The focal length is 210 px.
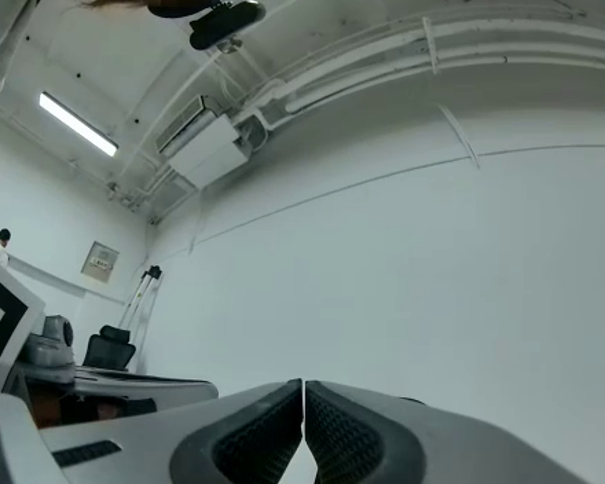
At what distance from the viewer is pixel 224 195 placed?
2.086 meters

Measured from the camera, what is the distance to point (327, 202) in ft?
4.177

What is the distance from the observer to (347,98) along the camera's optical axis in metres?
1.878

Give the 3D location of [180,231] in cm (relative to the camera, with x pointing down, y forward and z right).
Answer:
(-15.7, 228.8, -144.7)

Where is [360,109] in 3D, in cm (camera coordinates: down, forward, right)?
(-116.2, 165.9, 49.6)

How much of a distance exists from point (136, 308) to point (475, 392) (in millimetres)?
2771

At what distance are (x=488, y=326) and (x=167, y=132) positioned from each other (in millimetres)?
2625

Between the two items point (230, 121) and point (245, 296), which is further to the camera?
point (230, 121)

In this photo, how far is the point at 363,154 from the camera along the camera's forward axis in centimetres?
134.3

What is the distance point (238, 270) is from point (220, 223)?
0.659 meters

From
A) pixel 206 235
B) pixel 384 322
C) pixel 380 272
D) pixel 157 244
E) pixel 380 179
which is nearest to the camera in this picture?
pixel 384 322

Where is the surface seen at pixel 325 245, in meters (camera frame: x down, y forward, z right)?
(0.017, 1.121, 0.123)

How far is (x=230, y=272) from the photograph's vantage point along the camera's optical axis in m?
1.423

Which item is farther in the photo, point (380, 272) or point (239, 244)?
point (239, 244)

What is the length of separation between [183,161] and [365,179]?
1.717 m

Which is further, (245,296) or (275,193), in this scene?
(275,193)

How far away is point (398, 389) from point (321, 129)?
193.6cm

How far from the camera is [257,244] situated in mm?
1419

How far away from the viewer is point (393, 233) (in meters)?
0.953

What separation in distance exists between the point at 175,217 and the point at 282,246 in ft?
7.092

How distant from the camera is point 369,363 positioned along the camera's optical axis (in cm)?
70.6

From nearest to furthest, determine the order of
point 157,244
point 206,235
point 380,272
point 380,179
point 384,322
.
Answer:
point 384,322 < point 380,272 < point 380,179 < point 206,235 < point 157,244

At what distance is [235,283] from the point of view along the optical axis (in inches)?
52.49
